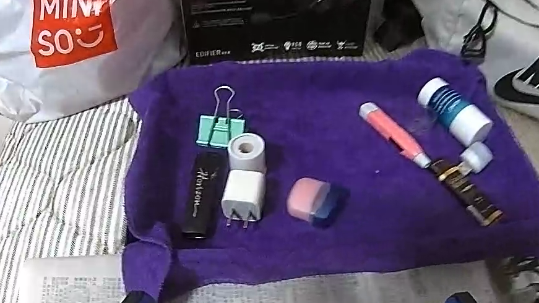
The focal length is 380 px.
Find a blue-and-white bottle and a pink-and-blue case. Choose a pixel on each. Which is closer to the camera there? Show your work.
Blue-and-white bottle: at (453, 109), depth ≈ 33.7 cm
Pink-and-blue case: at (316, 200), depth ≈ 28.1 cm
Compare the depths: 28.1 < 33.7
Closer to the camera: pink-and-blue case
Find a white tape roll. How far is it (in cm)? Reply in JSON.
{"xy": [247, 151], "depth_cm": 30.6}
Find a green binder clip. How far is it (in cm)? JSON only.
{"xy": [217, 127], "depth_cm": 32.8}
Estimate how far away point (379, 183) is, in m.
0.315
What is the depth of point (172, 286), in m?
0.245
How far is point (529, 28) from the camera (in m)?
0.321
